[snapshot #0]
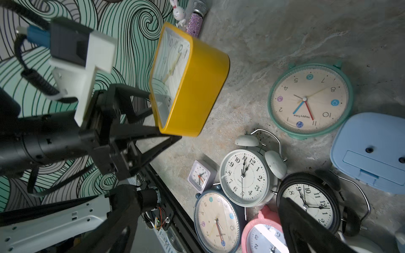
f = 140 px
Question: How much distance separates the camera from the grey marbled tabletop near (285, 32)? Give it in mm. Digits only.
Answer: 323

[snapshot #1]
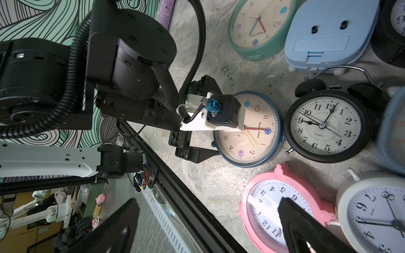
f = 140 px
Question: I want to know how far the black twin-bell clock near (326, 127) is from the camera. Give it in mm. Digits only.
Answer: 170

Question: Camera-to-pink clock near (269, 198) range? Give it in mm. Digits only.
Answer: 204

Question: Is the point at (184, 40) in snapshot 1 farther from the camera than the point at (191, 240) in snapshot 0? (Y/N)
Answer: Y

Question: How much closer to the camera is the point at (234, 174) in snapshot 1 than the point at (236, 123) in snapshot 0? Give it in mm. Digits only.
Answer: 75

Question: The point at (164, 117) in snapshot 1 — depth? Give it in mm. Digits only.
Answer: 201

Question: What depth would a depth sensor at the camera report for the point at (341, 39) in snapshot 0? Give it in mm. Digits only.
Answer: 260

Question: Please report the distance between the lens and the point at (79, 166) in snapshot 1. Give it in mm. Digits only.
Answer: 343

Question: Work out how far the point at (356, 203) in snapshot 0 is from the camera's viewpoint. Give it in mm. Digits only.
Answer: 216

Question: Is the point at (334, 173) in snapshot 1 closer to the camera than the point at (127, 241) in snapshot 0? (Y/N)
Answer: N

